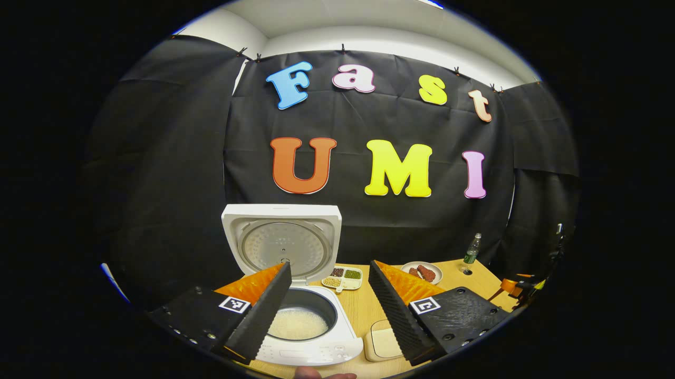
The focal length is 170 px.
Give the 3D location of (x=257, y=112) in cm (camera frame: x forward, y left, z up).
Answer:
(70.1, 40.4, 46.3)

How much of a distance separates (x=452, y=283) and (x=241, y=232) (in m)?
0.766

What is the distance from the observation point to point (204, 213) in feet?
1.972

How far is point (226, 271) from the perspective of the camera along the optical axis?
26.67 inches

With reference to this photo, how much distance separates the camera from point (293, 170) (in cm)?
74.9

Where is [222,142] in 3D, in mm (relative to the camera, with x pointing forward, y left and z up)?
(657, 566, 282)

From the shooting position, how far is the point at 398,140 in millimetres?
709

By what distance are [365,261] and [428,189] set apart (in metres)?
0.509

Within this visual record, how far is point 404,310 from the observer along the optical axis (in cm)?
6.4

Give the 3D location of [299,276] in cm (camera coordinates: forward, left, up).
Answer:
(35.4, 9.1, -23.0)

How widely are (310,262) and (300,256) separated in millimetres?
32

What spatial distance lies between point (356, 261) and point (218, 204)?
76.0 cm

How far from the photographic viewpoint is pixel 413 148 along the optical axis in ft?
2.317

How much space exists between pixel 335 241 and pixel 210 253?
0.728m

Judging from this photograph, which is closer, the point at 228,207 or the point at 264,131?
the point at 228,207

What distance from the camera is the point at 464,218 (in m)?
0.709

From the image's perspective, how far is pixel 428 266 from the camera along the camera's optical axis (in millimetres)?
603

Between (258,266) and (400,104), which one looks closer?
(258,266)

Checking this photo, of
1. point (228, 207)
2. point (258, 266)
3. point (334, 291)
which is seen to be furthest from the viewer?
point (334, 291)

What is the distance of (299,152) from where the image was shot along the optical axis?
0.742m

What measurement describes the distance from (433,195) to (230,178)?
3.310 feet

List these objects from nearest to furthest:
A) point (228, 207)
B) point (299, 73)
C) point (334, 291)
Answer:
point (228, 207) < point (334, 291) < point (299, 73)
